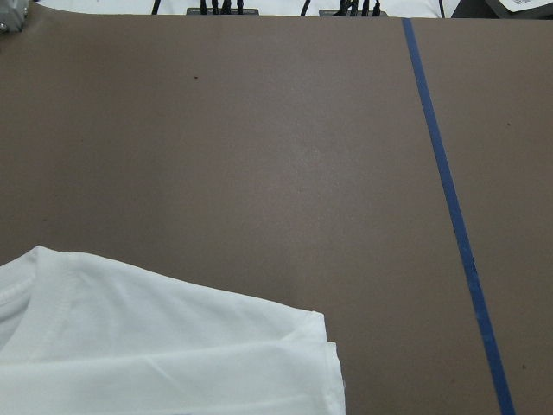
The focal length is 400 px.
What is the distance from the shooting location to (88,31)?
37.9cm

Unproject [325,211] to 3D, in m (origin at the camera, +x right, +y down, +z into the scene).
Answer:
(0.039, 0.004, 0.324)

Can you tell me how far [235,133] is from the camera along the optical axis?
1.139 ft

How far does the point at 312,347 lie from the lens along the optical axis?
278mm

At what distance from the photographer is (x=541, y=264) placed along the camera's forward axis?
32.0cm

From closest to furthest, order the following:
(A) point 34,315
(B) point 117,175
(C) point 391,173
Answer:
1. (A) point 34,315
2. (B) point 117,175
3. (C) point 391,173

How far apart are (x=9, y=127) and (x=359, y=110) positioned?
0.301 m

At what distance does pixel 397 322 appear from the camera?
0.292m

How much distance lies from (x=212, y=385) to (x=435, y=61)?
359 mm

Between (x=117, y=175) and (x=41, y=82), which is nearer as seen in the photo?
(x=117, y=175)

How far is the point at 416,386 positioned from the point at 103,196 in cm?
26.9

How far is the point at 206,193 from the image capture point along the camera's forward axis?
32.1cm

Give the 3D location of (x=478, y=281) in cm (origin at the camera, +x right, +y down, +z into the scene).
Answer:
(15.6, 5.8, 31.0)

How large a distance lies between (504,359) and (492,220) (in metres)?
0.110

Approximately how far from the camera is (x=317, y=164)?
341mm

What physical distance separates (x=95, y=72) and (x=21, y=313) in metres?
0.214

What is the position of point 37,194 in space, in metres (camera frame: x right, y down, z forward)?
(-0.186, -0.009, 0.309)

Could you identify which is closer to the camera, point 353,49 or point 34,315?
point 34,315

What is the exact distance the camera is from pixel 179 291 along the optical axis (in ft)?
0.932

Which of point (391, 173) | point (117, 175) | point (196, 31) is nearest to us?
point (117, 175)

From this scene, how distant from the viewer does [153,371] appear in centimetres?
26.2

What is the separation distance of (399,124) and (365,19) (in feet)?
0.434

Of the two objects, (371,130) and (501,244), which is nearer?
(501,244)
